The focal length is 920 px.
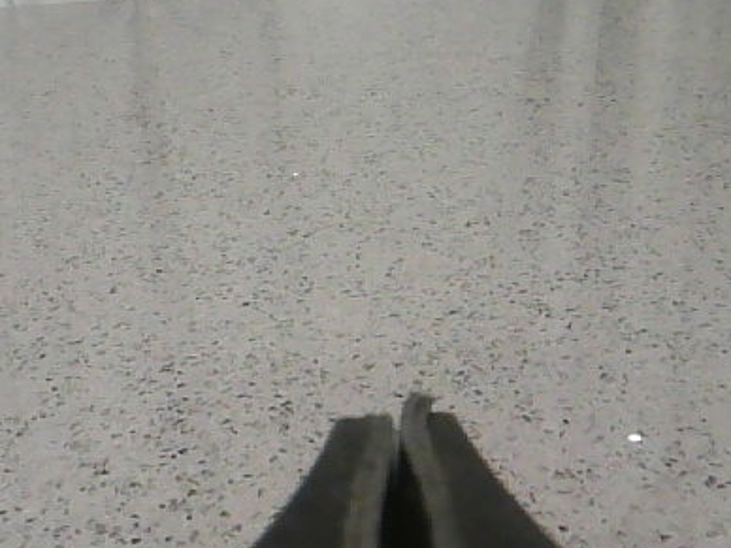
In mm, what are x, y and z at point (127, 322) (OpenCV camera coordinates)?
(-76, 16, 298)

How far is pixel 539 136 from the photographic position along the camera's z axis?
403 millimetres

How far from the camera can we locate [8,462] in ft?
0.803

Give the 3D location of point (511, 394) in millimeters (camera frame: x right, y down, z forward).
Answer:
(40, 33, 251)

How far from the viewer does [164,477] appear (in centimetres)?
23.5

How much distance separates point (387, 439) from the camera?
11.4 cm

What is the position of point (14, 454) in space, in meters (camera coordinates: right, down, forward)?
(-0.092, 0.047, 0.247)

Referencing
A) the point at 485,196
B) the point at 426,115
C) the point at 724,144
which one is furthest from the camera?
the point at 426,115

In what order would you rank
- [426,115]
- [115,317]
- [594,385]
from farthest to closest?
[426,115]
[115,317]
[594,385]

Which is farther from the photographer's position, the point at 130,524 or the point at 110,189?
the point at 110,189

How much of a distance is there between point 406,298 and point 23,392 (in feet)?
0.385

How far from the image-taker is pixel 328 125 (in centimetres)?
43.2

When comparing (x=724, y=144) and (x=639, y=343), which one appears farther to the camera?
(x=724, y=144)

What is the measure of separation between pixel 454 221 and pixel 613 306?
0.076 metres

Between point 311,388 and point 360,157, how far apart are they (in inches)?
6.30

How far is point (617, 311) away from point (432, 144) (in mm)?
148

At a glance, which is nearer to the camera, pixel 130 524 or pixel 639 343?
pixel 130 524

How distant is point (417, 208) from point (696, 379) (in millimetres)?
134

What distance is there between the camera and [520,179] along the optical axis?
1.204 feet

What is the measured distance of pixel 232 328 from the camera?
29.0cm

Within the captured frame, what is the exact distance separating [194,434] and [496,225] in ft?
0.462

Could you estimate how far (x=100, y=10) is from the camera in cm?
64.1

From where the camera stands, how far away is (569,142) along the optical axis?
39.4 centimetres
